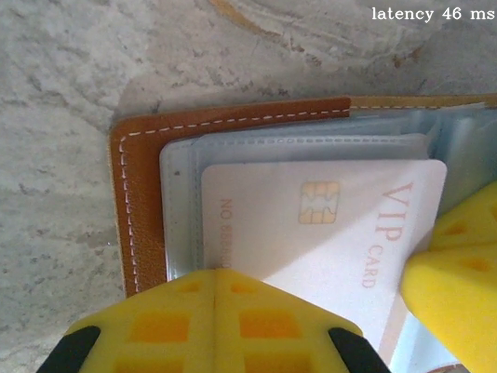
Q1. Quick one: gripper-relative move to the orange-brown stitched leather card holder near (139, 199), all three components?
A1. 0.6 inches to the left, 1.1 inches up and 0.0 inches back.

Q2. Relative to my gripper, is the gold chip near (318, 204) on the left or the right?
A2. Right.

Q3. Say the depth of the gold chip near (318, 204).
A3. 3.3 inches.

